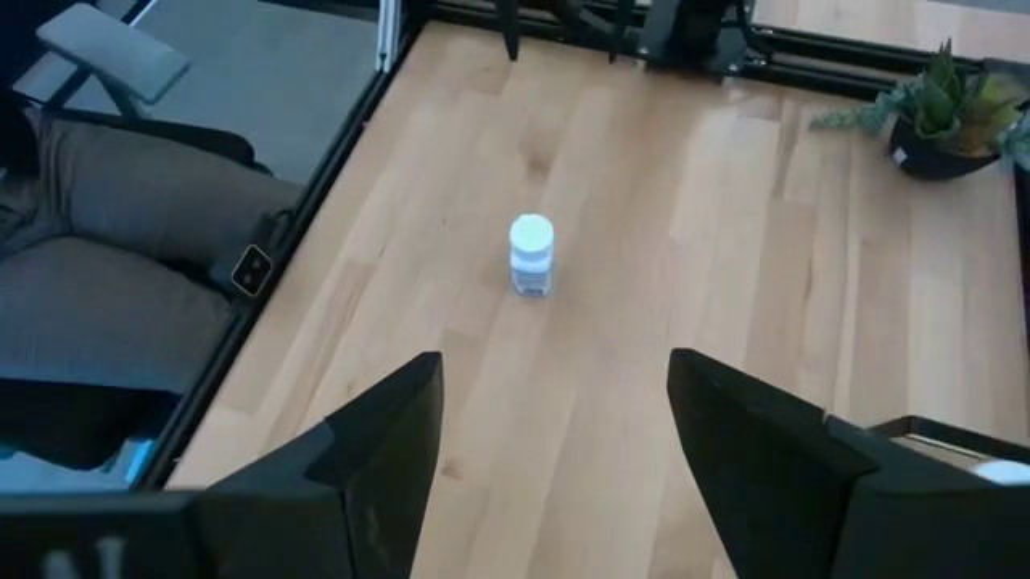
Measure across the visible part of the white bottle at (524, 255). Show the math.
Actual span ≈ 3.7 cm
Edge pixels: (510, 255), (552, 255)
Apparent span = 552 - 510 = 42 px
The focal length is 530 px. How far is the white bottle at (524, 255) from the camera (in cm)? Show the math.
Distance = focal length * actual span / apparent span = 530 * 3.7 / 42 = 46.7 cm
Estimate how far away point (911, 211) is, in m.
0.545
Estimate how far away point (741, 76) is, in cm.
63.5
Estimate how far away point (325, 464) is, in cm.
6.2
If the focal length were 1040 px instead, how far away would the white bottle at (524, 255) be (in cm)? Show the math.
Distance = focal length * actual span / apparent span = 1040 * 3.7 / 42 = 91.6 cm
